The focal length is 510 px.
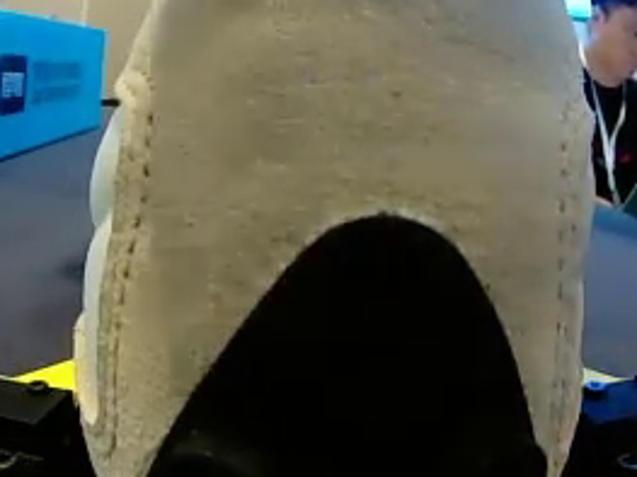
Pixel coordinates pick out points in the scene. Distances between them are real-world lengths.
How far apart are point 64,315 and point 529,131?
0.615 ft

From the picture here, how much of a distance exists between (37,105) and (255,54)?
0.507 meters

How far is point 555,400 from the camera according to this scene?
0.073 metres

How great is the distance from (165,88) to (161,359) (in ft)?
0.126

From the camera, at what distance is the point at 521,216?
71 mm

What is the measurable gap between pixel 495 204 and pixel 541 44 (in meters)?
0.027

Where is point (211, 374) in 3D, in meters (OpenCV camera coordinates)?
(-0.014, 0.018, 0.066)

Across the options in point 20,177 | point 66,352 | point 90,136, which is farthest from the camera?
point 90,136

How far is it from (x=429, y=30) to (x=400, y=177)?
0.071 feet

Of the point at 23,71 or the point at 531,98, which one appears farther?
the point at 23,71

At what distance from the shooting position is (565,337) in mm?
74

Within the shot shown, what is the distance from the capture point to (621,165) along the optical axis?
1.176 m

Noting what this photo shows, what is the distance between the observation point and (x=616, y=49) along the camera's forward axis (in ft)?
3.312

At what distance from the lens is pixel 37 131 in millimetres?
478

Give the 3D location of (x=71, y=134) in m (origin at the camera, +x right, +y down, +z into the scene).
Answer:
(-0.306, -0.120, 0.572)

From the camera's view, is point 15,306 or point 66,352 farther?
point 15,306

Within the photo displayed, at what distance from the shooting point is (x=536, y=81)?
71 mm

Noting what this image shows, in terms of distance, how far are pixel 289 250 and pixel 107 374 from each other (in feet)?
0.110

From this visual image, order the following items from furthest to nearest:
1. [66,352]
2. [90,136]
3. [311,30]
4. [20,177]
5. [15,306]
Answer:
[90,136] > [20,177] > [15,306] > [66,352] > [311,30]

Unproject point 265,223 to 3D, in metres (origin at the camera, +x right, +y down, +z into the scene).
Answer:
(-0.007, -0.002, 0.068)

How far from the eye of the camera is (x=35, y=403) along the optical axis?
81 mm

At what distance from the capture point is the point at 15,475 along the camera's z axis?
66 mm

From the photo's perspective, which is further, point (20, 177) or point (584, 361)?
point (20, 177)
